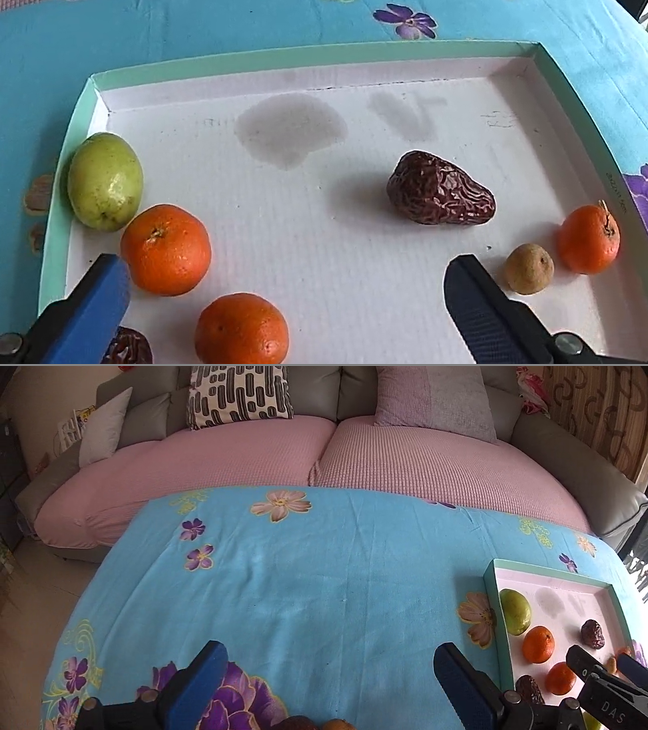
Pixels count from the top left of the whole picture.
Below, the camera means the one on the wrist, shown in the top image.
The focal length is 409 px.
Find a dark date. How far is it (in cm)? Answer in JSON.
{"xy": [440, 188], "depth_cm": 17.1}
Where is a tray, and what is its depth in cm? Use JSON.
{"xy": [319, 57], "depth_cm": 23.0}
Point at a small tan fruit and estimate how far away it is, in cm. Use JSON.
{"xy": [529, 270], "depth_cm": 15.4}
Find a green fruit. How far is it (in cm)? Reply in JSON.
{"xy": [104, 180], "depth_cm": 16.7}
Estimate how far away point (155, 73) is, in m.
0.222
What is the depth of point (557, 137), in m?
0.224
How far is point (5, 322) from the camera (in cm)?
15.5
